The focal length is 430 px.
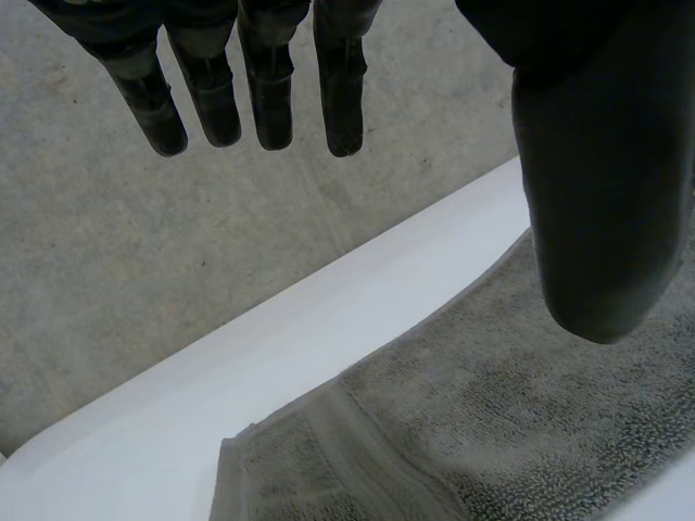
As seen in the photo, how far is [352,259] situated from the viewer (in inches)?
26.84

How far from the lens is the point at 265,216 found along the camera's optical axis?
0.68 metres

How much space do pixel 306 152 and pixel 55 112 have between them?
348mm

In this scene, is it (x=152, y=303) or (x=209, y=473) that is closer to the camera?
(x=209, y=473)

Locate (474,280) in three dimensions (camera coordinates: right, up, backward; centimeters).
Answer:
(12.1, -1.6, -41.2)

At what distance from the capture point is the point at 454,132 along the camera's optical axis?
788mm

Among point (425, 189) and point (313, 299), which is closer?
point (313, 299)

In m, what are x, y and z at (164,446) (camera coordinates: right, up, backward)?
(-0.166, -0.165, -0.383)

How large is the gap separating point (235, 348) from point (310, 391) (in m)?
0.22

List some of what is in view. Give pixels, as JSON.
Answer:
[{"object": "towel", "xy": [521, 413]}]

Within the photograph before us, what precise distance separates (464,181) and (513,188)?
171mm

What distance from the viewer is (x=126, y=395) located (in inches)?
22.64

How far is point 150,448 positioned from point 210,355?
7.08 inches

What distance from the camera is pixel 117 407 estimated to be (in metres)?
0.54

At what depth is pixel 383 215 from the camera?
0.76 meters

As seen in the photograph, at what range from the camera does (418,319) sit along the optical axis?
15.37 inches

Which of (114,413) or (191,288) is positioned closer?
(114,413)

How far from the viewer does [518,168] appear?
2.453 ft
